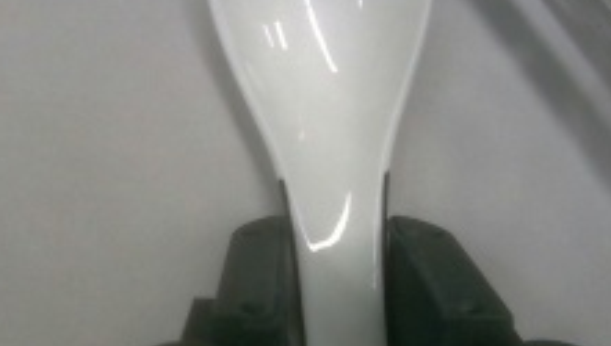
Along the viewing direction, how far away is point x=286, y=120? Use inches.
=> 4 inches
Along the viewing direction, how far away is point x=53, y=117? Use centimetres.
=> 12 centimetres
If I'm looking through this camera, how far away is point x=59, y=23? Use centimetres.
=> 12 centimetres
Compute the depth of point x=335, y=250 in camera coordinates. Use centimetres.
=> 9 centimetres
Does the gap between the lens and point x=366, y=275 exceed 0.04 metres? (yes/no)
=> yes
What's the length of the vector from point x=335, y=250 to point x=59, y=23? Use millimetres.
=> 78 millimetres
